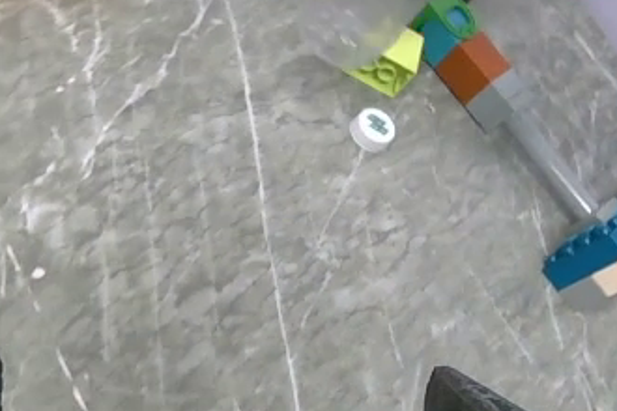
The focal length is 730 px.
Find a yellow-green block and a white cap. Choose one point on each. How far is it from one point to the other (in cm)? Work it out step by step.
Yellow-green block: at (397, 66), depth ≈ 52.2 cm
White cap: at (371, 127), depth ≈ 50.8 cm
Offset in the image plane ≈ 5.2 cm
Depth offset = 52.2 - 50.8 = 1.4 cm
Distance = sqrt(offset in the image plane^2 + depth offset^2) = sqrt(5.2^2 + 1.4^2) = 5.4 cm
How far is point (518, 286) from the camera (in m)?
0.520
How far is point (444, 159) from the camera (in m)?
0.539
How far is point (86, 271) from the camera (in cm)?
40.2
